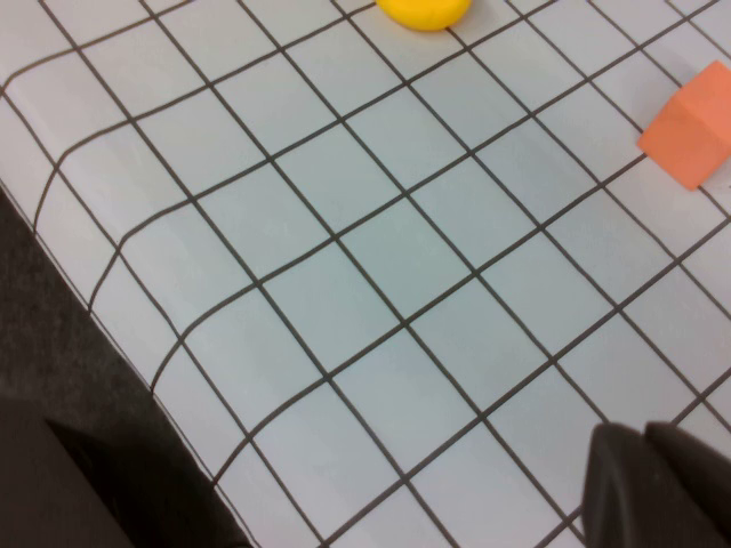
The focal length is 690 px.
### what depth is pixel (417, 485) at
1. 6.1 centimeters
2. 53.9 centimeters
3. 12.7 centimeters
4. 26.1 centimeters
4

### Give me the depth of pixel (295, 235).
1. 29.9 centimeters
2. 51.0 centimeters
1

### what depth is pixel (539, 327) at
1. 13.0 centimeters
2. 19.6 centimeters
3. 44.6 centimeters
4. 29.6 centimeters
4

